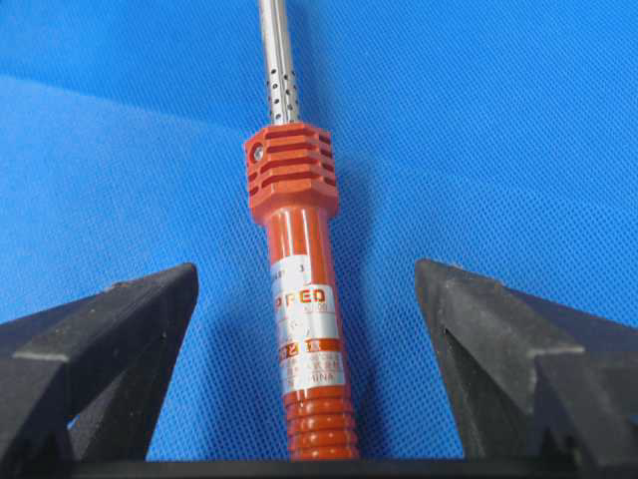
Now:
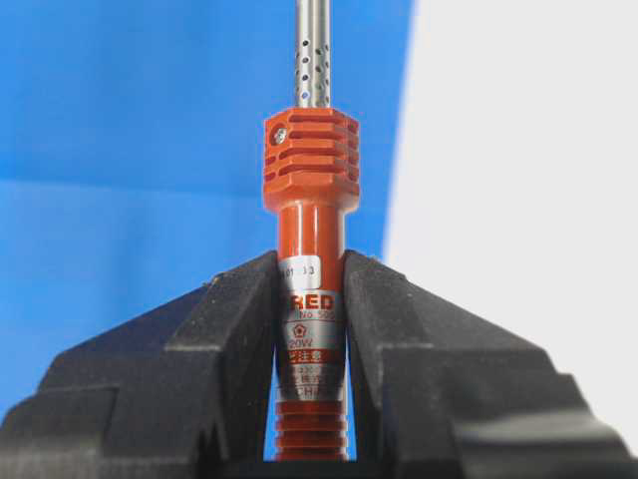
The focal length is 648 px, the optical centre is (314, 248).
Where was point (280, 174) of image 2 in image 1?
moved
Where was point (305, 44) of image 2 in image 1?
moved
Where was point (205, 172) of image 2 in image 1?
[527, 145]
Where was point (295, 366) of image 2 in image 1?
moved
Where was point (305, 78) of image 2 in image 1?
moved
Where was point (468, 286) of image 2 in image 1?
out of view
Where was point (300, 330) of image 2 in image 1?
moved
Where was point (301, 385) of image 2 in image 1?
moved
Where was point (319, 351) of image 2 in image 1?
moved
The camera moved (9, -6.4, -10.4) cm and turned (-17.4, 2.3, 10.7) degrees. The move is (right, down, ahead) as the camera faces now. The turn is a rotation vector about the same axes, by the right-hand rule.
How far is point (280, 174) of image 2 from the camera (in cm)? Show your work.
Same point in image 1: it moved, so can't triangulate
Depth ~ 15.4 cm
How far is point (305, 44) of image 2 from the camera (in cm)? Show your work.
Same point in image 1: it moved, so can't triangulate
Depth ~ 16.0 cm
